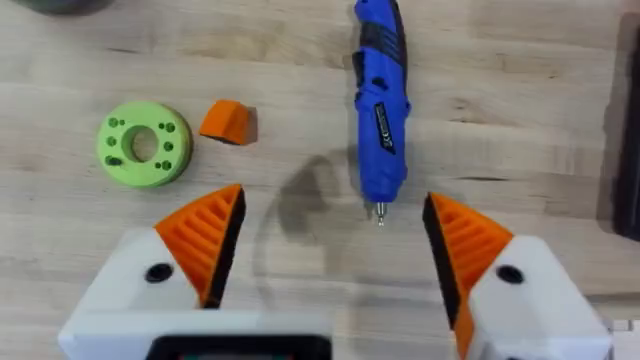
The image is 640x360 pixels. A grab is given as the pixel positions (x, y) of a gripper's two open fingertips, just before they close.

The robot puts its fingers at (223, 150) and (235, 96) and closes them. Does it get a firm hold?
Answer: Yes

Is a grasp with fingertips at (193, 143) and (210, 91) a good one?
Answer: No

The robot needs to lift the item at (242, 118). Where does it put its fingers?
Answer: [[199, 117], [248, 121]]

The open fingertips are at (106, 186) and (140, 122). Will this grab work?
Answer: No

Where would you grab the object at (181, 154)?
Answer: [[148, 143], [157, 94]]

